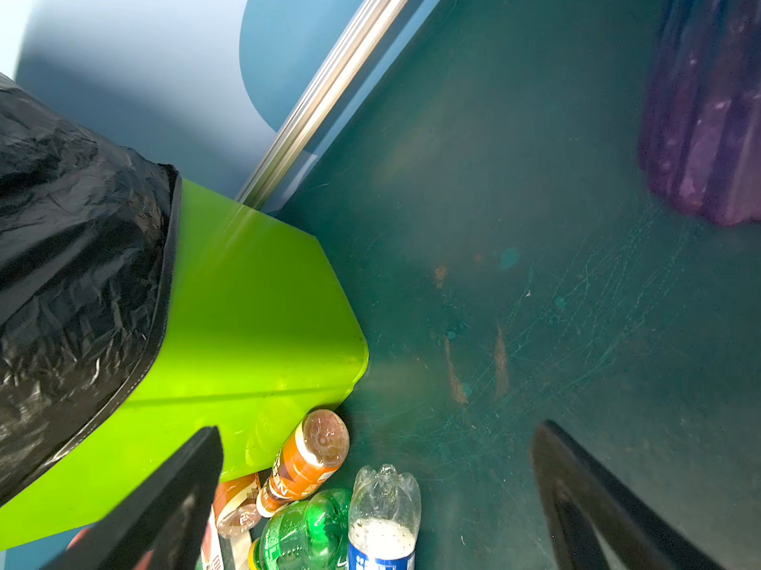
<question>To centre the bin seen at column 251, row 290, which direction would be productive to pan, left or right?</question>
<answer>Left.</answer>
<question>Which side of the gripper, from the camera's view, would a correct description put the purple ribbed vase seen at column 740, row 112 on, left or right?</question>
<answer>Right.</answer>
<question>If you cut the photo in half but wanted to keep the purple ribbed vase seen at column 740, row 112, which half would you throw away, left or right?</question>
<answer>Left.</answer>
